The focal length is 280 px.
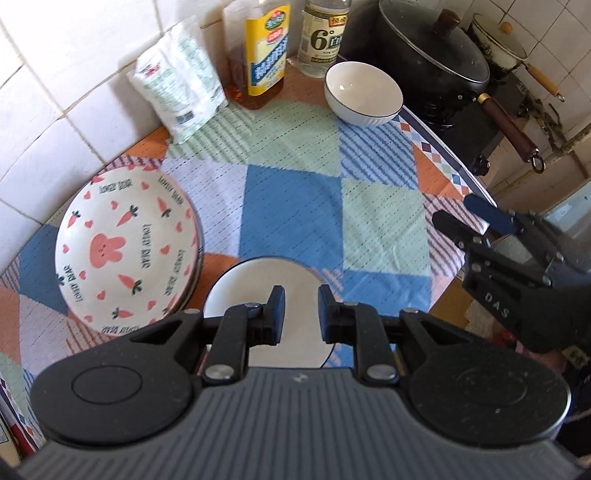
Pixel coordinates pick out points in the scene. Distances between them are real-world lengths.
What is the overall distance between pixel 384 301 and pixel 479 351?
267mm

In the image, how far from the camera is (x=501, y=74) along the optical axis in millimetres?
568

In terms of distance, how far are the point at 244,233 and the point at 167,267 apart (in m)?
0.099

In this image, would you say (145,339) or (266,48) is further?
(266,48)

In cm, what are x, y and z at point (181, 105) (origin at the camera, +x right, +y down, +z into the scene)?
(-13.9, -14.8, 28.8)

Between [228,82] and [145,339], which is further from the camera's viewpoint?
[228,82]

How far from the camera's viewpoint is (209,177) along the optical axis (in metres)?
0.337

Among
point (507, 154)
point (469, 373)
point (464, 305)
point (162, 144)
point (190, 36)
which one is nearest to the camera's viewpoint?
point (469, 373)

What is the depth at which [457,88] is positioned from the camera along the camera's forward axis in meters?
0.363

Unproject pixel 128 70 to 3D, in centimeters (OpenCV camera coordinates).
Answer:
(-20.1, -18.7, 24.1)

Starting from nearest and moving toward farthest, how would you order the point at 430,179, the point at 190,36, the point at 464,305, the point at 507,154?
1. the point at 190,36
2. the point at 430,179
3. the point at 507,154
4. the point at 464,305

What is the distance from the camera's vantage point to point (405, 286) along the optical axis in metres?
0.325

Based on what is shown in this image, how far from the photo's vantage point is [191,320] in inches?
3.39

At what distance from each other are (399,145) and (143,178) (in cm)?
35.9

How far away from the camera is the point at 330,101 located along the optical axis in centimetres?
34.7

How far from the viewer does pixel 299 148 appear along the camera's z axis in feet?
1.201

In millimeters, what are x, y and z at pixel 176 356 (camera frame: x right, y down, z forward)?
(-33, 35, 65)

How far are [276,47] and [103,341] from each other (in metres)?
0.431

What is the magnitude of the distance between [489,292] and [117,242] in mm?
364

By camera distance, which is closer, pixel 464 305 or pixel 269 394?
pixel 269 394

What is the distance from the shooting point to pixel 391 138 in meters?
0.393

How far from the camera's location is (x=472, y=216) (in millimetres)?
369

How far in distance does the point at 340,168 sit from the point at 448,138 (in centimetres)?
28.8
